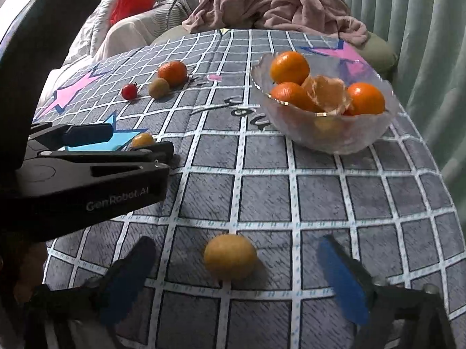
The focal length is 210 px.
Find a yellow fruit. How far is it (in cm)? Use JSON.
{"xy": [229, 256], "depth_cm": 9.7}
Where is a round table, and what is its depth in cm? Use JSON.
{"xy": [275, 186], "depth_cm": 14.3}
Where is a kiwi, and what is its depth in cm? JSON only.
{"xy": [159, 87], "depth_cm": 22.1}
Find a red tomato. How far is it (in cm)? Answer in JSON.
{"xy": [129, 91], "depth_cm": 23.3}
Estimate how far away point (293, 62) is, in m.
0.156
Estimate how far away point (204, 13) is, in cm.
59.4
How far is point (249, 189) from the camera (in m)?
0.143
